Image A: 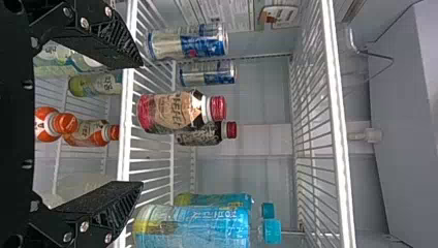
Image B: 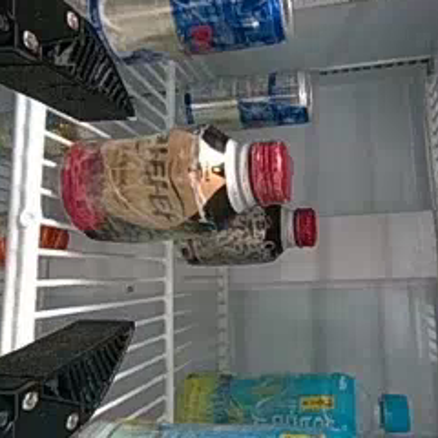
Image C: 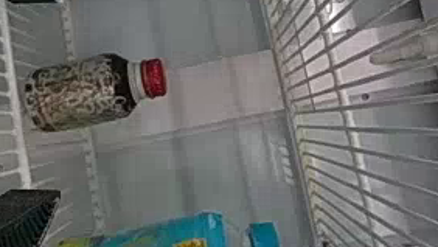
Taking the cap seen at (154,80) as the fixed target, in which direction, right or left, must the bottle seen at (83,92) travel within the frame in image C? right
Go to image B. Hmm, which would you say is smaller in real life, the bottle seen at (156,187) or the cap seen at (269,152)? the cap
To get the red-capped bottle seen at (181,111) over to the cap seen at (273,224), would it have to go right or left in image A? right
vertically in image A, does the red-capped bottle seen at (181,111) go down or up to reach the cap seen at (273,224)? down
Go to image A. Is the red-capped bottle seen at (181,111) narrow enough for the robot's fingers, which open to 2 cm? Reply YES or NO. NO
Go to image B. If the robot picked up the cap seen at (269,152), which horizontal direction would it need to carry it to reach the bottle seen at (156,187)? left
